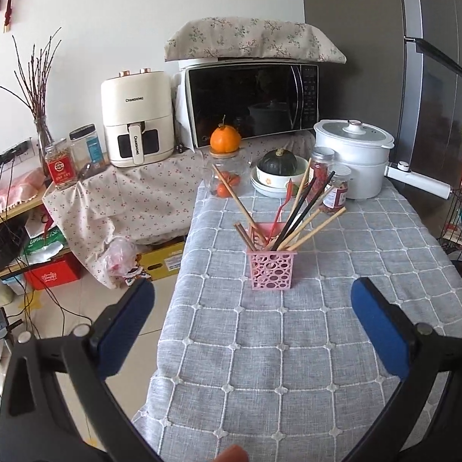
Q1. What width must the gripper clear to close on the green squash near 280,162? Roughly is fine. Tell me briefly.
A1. 10 cm, roughly.

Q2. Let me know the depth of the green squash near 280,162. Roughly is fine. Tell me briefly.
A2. About 61 cm from the camera.

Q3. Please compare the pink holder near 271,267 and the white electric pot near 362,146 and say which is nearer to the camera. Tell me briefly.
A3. The pink holder is closer.

